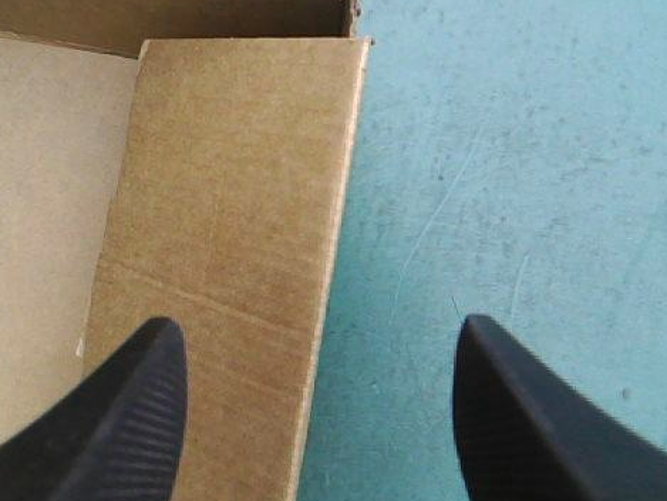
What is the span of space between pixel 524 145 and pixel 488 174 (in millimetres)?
20

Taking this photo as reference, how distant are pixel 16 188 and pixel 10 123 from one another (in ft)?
0.094

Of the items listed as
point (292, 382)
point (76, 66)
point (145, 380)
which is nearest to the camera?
point (145, 380)

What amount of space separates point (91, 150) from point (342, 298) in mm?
125

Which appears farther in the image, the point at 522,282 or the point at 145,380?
the point at 522,282

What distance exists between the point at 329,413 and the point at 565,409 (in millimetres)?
218

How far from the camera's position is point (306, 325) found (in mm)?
181

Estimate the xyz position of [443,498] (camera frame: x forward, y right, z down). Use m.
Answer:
(0.303, 0.044, 0.101)

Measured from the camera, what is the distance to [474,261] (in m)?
0.303

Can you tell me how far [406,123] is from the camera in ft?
0.990

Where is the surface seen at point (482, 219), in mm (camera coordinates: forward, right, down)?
(302, 63, -13)

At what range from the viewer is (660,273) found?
0.304 m

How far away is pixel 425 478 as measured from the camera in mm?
303

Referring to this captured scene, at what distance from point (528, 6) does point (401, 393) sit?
6.87 inches

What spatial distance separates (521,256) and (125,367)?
23.1 centimetres

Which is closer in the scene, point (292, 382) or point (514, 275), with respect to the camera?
point (292, 382)

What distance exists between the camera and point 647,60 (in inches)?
11.92

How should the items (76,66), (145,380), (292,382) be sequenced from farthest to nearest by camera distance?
(76,66), (292,382), (145,380)

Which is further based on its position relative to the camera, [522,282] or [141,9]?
[522,282]

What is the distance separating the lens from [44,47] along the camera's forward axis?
0.297 m

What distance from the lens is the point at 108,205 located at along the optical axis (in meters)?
0.299

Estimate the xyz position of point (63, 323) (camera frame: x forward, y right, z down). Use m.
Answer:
(0.298, -0.114, 0.031)

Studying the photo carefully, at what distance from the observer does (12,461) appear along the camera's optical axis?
0.257ft
